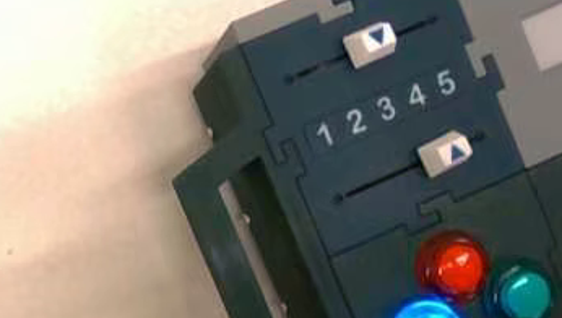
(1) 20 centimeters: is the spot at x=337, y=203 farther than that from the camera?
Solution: yes
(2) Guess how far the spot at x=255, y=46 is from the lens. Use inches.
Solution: around 12.3 inches
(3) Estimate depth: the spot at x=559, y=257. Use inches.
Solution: around 13.4 inches
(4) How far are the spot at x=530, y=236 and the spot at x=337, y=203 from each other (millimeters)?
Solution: around 91 millimeters
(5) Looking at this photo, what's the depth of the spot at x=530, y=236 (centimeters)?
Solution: around 33.8 centimeters
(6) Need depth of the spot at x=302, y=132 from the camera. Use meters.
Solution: around 0.314 meters
